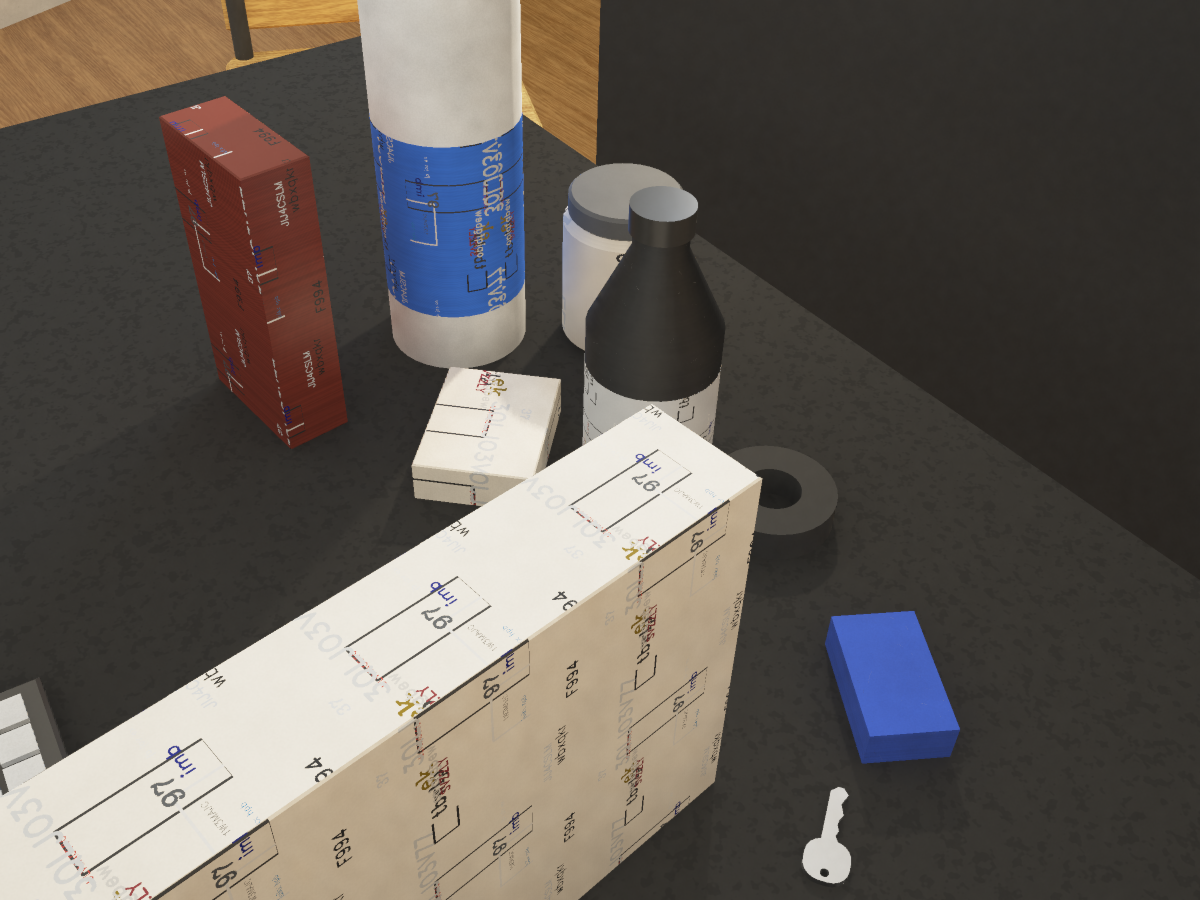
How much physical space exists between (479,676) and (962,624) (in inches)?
13.78

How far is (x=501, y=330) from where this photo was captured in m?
0.778

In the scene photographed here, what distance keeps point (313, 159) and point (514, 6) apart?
0.368m

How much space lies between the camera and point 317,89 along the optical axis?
106.8 cm

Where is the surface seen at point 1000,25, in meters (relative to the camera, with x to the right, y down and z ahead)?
(0.302, -0.320, 0.926)

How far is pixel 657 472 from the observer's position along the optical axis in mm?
434

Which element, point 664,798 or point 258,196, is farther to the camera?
point 258,196

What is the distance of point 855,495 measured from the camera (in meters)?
0.705

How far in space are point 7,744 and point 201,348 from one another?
1.029ft

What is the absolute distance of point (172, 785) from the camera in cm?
33.5

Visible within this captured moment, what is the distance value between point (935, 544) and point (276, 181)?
0.399m

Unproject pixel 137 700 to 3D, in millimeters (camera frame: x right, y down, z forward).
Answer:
(-221, 120, 586)

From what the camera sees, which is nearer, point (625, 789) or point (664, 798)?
point (625, 789)

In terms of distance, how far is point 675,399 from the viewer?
56.7cm

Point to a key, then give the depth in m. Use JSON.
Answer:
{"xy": [828, 847], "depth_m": 0.534}

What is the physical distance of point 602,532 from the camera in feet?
1.348

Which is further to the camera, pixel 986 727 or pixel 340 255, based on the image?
pixel 340 255

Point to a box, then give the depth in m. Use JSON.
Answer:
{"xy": [485, 435], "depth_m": 0.695}

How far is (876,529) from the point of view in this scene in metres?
0.685
